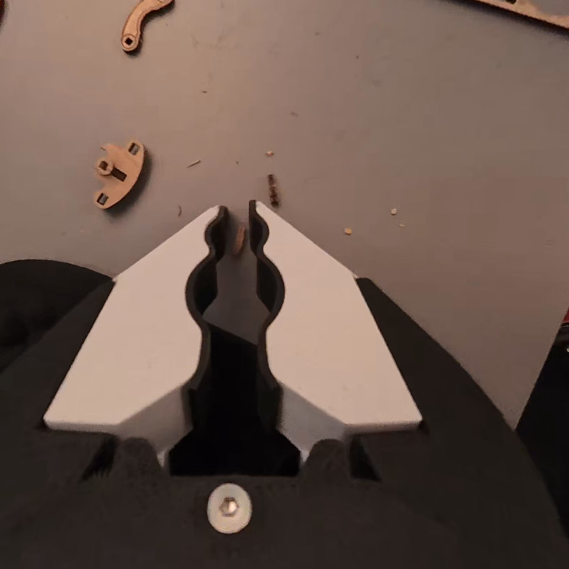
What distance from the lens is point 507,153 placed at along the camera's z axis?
0.15m

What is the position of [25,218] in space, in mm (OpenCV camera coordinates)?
(-112, -29, 150)

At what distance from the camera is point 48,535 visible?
0.05 meters

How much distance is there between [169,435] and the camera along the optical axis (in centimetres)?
7.2

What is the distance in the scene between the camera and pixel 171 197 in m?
0.15

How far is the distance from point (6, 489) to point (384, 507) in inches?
2.10

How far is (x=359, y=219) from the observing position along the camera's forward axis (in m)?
0.15

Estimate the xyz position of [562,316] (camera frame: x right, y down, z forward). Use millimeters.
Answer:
(101, 10, 158)

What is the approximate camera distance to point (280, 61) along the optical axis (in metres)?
0.15

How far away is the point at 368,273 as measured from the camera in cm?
15.5

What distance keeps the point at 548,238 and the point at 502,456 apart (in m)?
0.12

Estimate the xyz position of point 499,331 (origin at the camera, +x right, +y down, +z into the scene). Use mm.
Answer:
(79, 16, 158)

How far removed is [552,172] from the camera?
15.3 cm

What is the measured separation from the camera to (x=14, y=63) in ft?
0.47
